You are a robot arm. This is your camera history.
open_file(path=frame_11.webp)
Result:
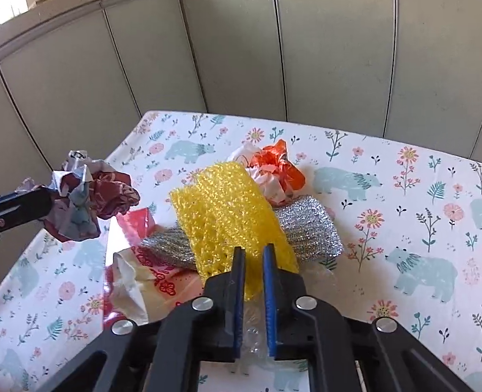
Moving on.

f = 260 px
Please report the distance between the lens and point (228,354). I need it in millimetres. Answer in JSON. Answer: {"estimate_mm": 67}
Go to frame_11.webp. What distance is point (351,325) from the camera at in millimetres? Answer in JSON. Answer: {"estimate_mm": 71}
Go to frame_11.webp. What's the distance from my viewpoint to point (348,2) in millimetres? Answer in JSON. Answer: {"estimate_mm": 586}
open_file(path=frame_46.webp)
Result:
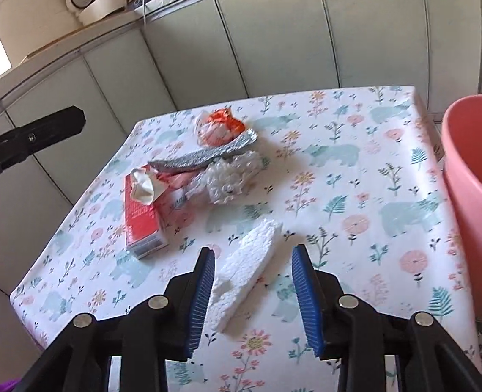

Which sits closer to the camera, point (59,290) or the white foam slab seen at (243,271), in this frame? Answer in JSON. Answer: {"estimate": "white foam slab seen at (243,271)"}
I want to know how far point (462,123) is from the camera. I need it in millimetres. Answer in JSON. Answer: {"estimate_mm": 208}
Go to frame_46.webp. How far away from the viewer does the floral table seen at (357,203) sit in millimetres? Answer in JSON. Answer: {"estimate_mm": 219}
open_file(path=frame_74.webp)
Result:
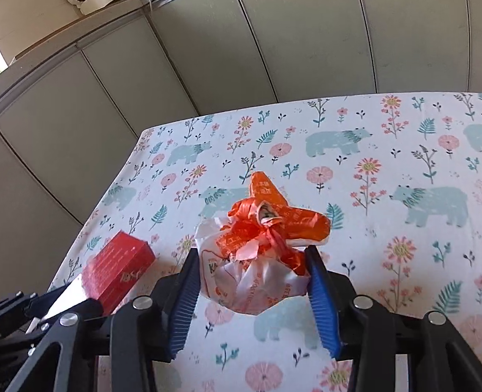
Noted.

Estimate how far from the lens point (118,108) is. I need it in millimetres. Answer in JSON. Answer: {"estimate_mm": 755}
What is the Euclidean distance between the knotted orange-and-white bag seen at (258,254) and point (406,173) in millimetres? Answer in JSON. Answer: {"estimate_mm": 159}
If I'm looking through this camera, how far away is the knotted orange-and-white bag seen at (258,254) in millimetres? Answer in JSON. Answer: {"estimate_mm": 102}
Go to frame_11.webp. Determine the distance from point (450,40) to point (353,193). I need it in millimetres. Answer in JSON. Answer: {"estimate_mm": 770}
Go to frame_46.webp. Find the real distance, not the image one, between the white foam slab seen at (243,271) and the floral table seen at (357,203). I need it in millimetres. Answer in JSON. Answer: {"estimate_mm": 118}
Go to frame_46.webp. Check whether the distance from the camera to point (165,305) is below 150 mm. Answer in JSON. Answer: {"estimate": true}
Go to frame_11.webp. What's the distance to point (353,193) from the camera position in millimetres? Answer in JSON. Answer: {"estimate_mm": 223}
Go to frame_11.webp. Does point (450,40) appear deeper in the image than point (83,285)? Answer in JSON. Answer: {"estimate": true}
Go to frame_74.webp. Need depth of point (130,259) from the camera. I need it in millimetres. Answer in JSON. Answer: {"estimate_mm": 198}
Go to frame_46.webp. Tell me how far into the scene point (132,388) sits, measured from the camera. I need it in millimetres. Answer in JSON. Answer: {"estimate_mm": 45}
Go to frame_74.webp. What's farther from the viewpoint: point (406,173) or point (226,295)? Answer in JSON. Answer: {"estimate": "point (406,173)"}
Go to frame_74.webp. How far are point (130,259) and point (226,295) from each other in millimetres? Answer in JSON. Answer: {"estimate_mm": 126}
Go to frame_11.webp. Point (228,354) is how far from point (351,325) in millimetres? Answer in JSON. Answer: {"estimate_mm": 40}
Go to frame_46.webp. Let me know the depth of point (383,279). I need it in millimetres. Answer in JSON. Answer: {"estimate_mm": 162}
